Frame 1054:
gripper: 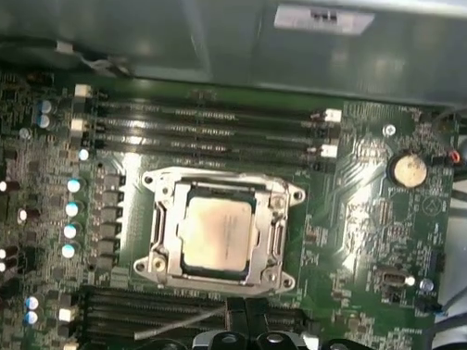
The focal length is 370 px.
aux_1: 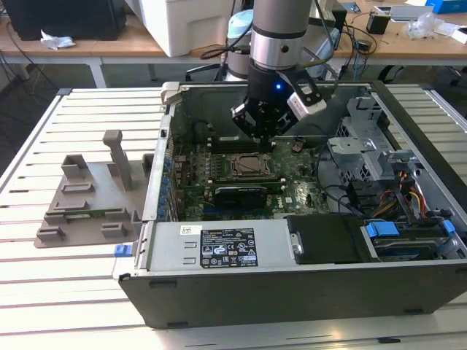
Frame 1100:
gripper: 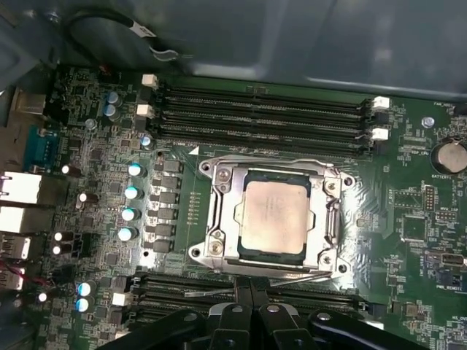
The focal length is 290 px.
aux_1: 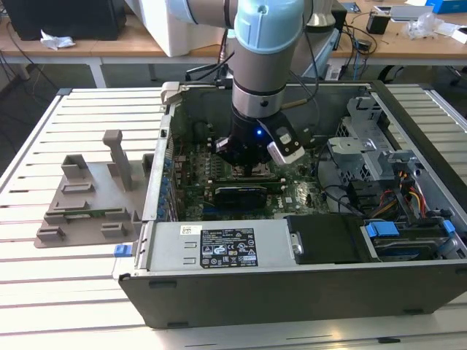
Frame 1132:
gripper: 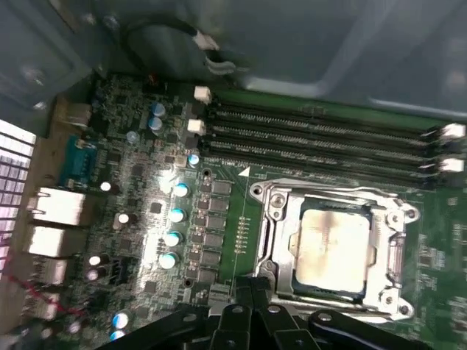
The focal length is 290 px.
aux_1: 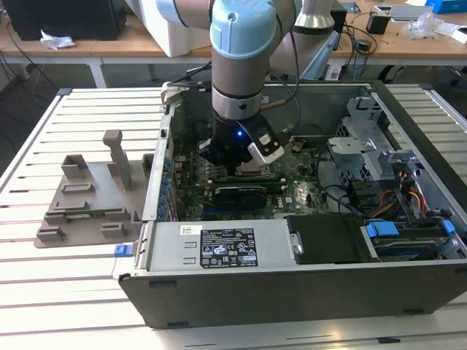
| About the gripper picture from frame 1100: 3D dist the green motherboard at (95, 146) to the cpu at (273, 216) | 13.0cm |
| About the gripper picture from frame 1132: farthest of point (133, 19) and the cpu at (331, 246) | The cpu at (331, 246) |
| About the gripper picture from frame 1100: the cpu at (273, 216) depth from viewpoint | 18.3cm |
